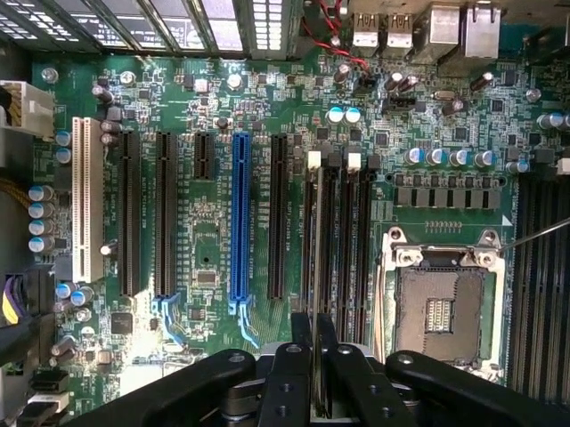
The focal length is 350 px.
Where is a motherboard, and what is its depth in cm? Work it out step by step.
Pixel: (234, 196)
Edges: (49, 234), (514, 229)
Span in the image = √((514 - 49)² + (234 - 229)²) = 465 px
Real span ≈ 26.6 cm
Distance = focal length · real span / span in the image = 350 · 26.6 / 465 = 20.0 cm
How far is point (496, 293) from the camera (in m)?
0.20
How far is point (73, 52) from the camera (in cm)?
19.0
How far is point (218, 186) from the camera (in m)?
0.20
